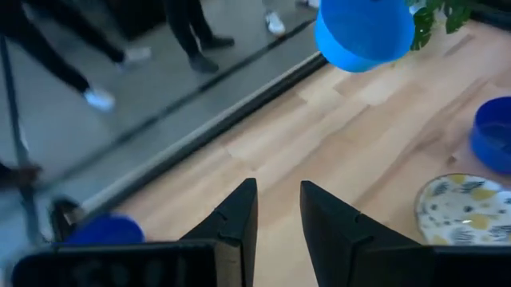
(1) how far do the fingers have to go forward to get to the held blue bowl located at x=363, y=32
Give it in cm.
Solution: 26.2 cm
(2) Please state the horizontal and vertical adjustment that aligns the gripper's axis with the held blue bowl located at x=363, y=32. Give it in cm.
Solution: right: 12.4 cm, up: 8.0 cm
